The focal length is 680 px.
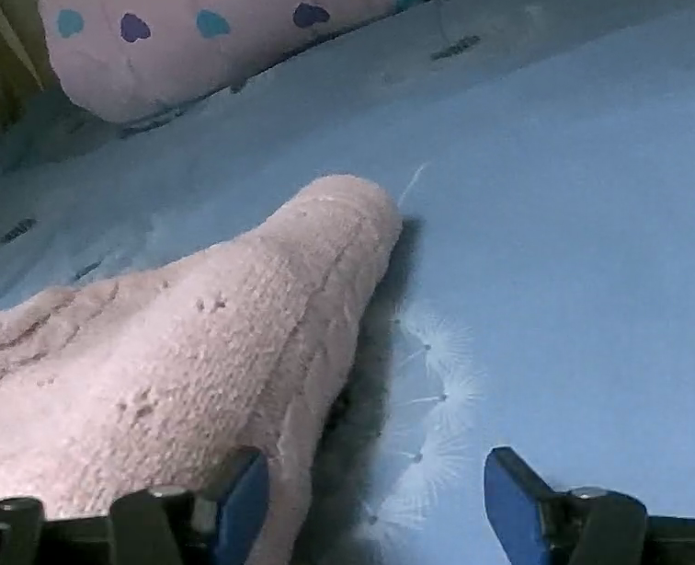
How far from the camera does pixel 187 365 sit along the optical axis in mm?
170

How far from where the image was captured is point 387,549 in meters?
0.169

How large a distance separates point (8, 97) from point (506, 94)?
4.571 feet

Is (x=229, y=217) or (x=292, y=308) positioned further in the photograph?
(x=229, y=217)

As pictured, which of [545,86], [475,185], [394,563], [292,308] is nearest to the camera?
[394,563]

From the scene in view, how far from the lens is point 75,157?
1.047 m

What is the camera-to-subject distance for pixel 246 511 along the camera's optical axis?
11.4cm

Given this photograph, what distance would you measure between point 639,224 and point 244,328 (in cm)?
14.6

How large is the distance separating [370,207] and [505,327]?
7.7 cm

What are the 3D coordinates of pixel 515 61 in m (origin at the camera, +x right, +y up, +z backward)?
(0.112, 0.151, -0.436)

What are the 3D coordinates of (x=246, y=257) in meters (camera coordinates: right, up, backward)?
(-0.030, 0.008, -0.204)

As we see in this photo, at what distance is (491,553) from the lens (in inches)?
6.02

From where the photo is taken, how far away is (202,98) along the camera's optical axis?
0.889 meters

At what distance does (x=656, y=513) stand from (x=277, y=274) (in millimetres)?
123

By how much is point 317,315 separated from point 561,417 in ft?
0.247

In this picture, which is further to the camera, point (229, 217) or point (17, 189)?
point (17, 189)

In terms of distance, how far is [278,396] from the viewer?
17.2cm

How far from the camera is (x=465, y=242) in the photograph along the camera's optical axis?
0.277m

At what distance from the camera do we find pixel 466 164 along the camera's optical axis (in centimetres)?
34.0

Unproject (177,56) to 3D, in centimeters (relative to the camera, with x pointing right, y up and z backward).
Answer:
(-21.7, 28.8, -81.9)

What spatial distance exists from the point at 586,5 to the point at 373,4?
32.9 centimetres

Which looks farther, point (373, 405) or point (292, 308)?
point (373, 405)

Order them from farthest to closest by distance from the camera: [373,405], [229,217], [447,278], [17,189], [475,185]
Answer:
[17,189], [229,217], [475,185], [447,278], [373,405]
